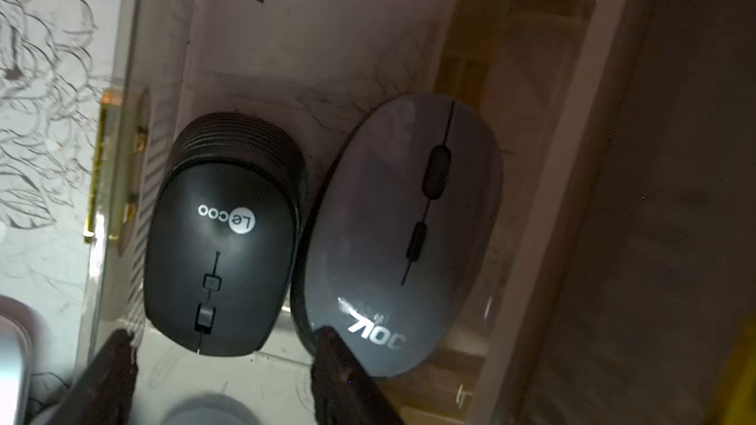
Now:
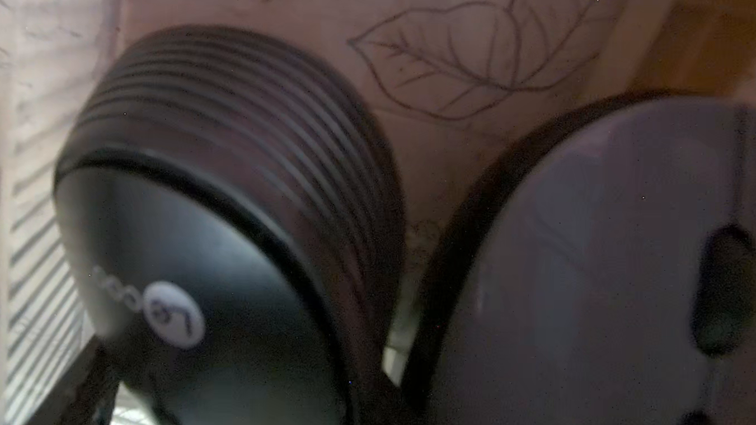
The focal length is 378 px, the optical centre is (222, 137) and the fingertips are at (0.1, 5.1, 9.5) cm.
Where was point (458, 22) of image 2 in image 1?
[351, 86]
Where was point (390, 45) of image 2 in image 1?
[318, 99]
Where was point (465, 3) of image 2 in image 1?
[352, 77]
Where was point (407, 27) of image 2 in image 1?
[326, 90]
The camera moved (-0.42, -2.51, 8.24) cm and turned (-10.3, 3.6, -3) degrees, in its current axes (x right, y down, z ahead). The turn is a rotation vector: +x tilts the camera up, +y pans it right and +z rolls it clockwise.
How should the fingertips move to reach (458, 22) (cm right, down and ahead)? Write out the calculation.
Match in image 1: (351, 86)
Lens distortion: small
With the camera's turn undone = (351, 86) rotated by (10.3, -3.6, 3) degrees = (334, 23)
Shift in x = 334 − 458 = -124 px
Pixels from centre = 334 − 222 = 112 px
Depth = (focal length × move right − pixels from centre × move ahead) / shift = (378 × (-0.42) − 112 × 8.24) / (-124) = (-158.76 − 922.88) / (-124) = -1081.64 / (-124) = 8.7 cm
Right of the camera ≈ 5.5 cm
Down from the camera ≈ -2.5 cm
From the fingertips = (right, down, depth) − fingertips = (5.5, -2.5, 8.7) − (0.1, 5.1, 9.5) = (5.4, -7.6, -0.8) cm
Would the fingertips close on that exact spot? no
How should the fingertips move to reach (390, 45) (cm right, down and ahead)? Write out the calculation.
Match in image 1: (318, 99)
Lens distortion: small
With the camera's turn undone = (318, 99) rotated by (10.3, -3.6, 3) degrees = (300, 34)
Shift in x = 300 − 390 = -90 px
Pixels from centre = 300 − 222 = 78 px
Depth = (focal length × move right − pixels from centre × move ahead) / shift = (378 × (-0.42) − 78 × 8.24) / (-90) = (-158.76 − 642.72) / (-90) = -801.48 / (-90) = 8.9 cm
Right of the camera ≈ 4.0 cm
Down from the camera ≈ -2.0 cm
From the fingertips = (right, down, depth) − fingertips = (4.0, -2.0, 8.9) − (0.1, 5.1, 9.5) = (3.9, -7.1, -0.6) cm
Would the fingertips close on that exact spot? no
